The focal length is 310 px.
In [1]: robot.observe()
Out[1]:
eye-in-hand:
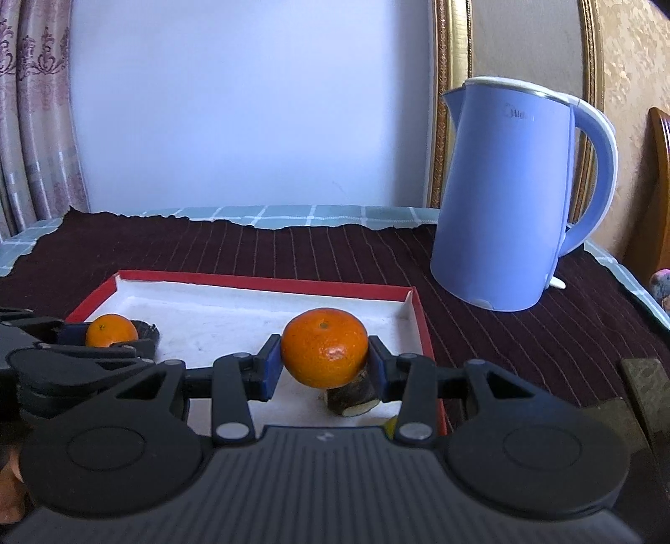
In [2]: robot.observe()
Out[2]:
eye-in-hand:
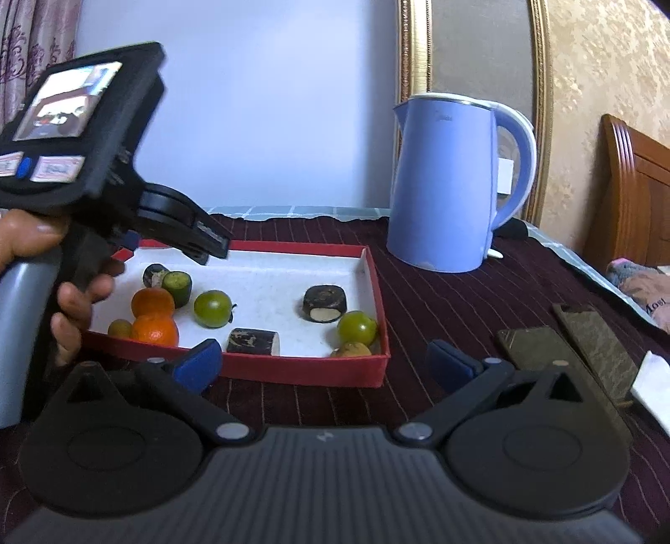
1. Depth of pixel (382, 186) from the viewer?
839 mm
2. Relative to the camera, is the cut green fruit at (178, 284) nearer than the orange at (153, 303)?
no
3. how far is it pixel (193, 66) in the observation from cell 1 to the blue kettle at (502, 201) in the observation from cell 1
821 mm
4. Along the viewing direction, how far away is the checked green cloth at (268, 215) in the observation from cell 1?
533 mm
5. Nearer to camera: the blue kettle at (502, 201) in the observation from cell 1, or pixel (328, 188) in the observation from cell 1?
the blue kettle at (502, 201) in the observation from cell 1
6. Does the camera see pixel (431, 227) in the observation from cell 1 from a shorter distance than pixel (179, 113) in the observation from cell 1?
yes
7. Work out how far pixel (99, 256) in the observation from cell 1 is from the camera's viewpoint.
403 mm
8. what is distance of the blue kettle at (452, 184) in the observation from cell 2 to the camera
359 mm
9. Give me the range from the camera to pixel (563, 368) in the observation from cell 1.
208 mm
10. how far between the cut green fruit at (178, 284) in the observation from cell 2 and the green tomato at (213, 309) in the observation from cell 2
59 mm
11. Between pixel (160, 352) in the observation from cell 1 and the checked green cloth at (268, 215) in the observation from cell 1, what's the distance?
338 mm
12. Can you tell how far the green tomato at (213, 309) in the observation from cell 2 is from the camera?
263 mm
